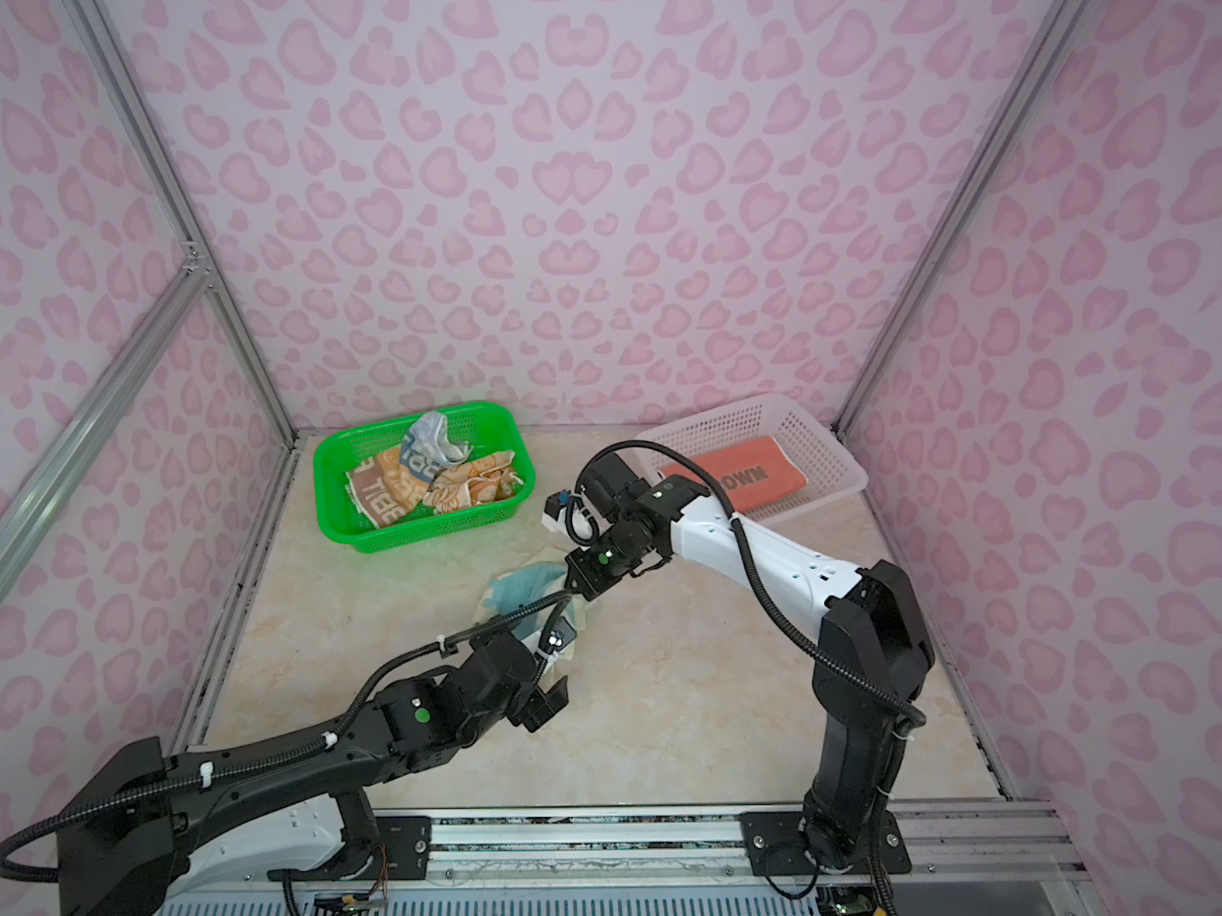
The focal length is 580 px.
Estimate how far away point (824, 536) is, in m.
1.050
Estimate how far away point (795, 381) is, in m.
1.183
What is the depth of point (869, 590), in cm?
51.6
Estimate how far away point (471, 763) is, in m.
0.819
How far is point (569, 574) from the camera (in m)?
0.762
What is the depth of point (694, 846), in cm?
75.9
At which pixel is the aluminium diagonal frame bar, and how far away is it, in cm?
(184, 296), 87.2 cm
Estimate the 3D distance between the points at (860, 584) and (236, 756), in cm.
54.5
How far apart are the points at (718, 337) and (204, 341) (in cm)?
91.6
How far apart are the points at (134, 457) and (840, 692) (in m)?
0.913
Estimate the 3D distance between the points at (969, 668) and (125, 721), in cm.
126.3
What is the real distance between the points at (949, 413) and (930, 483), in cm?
12.6
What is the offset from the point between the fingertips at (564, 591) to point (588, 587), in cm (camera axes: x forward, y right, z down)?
-11.4, 2.5, -2.6
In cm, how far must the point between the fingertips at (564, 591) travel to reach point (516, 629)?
14.0
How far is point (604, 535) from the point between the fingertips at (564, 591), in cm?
16.2
